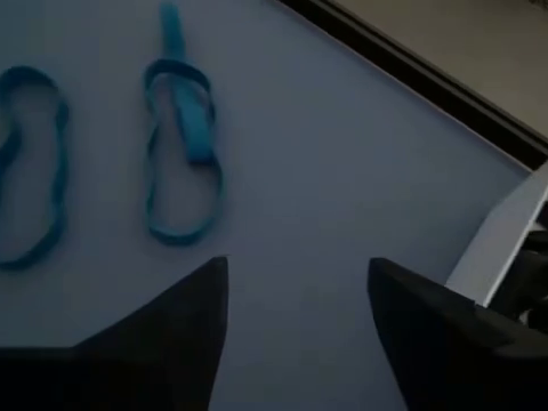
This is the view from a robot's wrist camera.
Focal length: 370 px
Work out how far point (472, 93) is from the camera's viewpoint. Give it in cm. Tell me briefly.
About 32.8 centimeters.
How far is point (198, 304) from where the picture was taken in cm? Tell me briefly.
It's 7.3 centimeters away.
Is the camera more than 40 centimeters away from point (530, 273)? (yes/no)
no
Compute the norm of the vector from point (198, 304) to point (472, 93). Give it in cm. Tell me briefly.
~33.9 centimeters
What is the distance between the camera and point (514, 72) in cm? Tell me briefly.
The depth is 174.5 centimeters.
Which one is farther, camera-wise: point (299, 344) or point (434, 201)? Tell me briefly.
point (434, 201)
